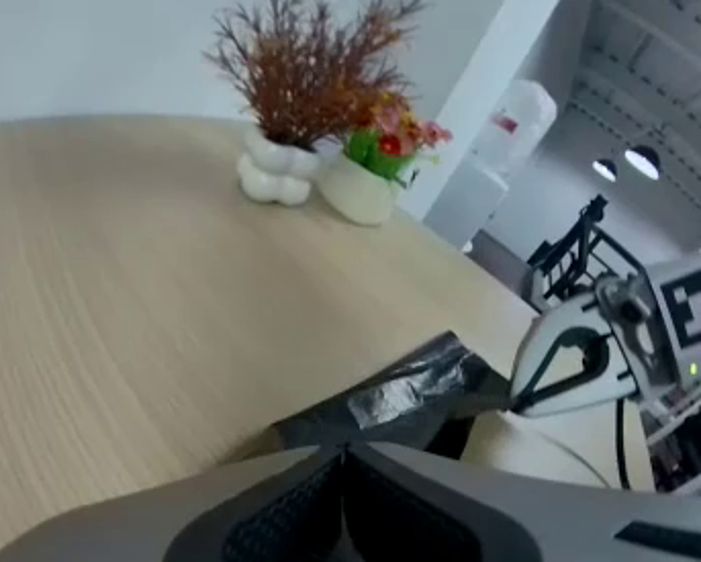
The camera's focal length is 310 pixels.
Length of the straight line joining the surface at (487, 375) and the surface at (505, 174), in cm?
151.0 centimeters
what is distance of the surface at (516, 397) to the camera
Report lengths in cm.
22.1 centimeters
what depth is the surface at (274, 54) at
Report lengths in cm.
28.0 centimeters
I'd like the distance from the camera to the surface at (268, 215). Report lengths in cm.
37.9 centimeters
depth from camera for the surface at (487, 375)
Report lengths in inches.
12.7 inches
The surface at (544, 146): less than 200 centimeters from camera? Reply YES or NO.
NO
